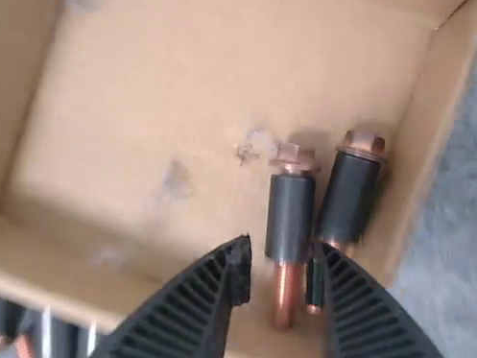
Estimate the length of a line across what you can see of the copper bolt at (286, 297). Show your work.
Physical span: about 2.7 cm
Edges: (285, 329), (288, 264)
Span in pixels = sqrt((288 - 285)^2 + (329 - 264)^2) = 65 px
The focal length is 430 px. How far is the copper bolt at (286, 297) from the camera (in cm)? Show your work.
Depth = focal length * physical span / span in pixels = 430 * 2.7 / 65 = 17.9 cm
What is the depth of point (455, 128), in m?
0.182
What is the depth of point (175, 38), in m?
0.191
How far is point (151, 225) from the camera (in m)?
0.185
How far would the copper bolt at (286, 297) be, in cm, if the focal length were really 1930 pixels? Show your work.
Depth = focal length * physical span / span in pixels = 1930 * 2.7 / 65 = 80.2 cm
